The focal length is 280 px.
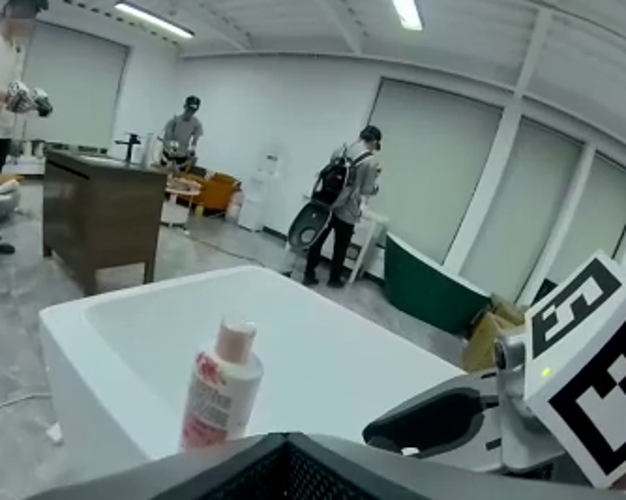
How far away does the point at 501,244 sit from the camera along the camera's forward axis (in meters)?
3.09

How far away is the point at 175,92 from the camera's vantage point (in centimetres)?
489.3

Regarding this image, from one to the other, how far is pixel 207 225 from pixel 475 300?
129.88 inches

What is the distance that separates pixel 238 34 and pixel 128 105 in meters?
2.29

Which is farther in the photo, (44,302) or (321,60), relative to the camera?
(321,60)

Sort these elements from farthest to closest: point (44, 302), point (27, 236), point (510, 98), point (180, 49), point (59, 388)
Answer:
point (180, 49) > point (510, 98) > point (27, 236) > point (44, 302) > point (59, 388)

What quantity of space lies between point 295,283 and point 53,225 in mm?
1623

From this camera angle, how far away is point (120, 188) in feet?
4.12

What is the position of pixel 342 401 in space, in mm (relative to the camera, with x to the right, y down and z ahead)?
(104, 493, 846)

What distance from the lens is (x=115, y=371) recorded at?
0.34m

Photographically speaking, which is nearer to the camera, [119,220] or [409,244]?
[119,220]

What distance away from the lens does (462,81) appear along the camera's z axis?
307.7cm

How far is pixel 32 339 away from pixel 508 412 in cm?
154.1

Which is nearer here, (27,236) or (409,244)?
(27,236)

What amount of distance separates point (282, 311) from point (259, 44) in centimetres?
454.1

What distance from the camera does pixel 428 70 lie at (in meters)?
3.22

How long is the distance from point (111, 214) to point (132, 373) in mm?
1230

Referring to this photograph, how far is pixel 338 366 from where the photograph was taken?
2.833 feet

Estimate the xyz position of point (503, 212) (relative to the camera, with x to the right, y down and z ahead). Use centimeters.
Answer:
(221.3, -48.3, 306.6)

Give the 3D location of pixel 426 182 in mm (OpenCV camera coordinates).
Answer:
(1382, -839, 3406)

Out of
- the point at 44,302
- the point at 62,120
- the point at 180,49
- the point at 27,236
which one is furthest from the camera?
the point at 180,49

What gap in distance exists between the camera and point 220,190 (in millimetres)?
4204

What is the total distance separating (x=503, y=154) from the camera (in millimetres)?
2952
